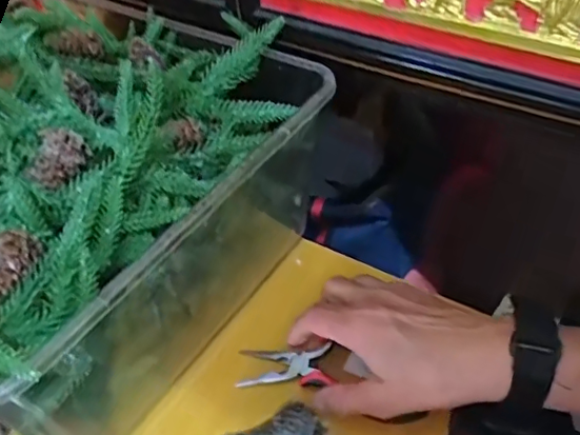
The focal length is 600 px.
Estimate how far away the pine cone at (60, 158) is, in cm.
31.2
